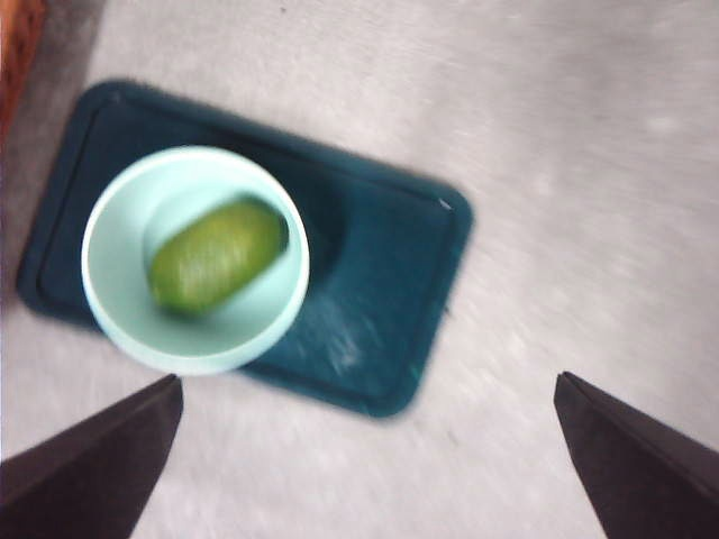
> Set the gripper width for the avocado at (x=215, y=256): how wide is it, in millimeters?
45 millimeters
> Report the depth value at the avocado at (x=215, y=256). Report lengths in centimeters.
28.2 centimeters
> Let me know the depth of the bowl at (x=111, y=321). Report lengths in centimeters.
27.4 centimeters
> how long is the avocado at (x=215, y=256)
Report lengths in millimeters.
87 millimeters
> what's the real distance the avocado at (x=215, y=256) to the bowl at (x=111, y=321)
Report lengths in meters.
0.064 meters
